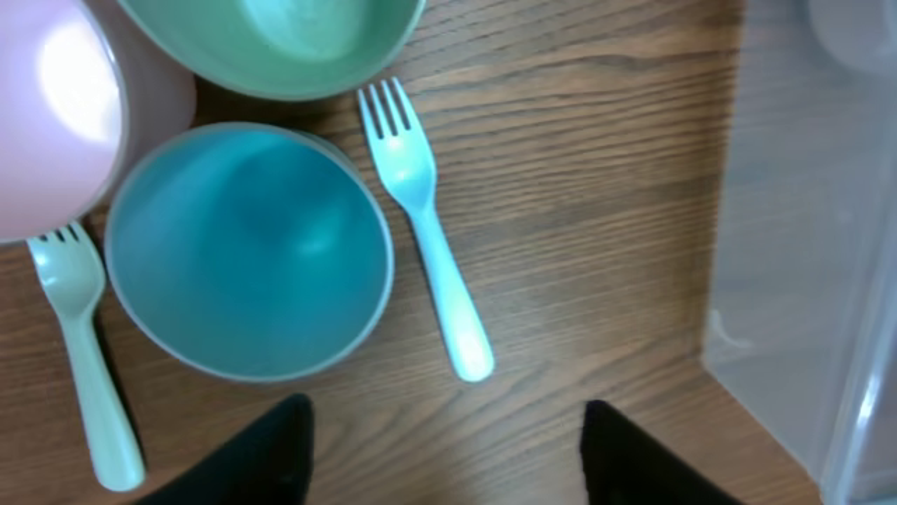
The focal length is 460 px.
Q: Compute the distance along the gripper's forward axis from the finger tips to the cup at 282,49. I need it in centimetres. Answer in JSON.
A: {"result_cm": 12.5}
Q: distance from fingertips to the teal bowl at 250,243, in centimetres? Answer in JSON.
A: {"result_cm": 13.0}
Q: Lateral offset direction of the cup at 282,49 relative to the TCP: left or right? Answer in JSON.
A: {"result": "left"}
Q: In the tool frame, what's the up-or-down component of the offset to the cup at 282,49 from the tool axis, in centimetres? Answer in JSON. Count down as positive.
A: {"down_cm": -6.6}
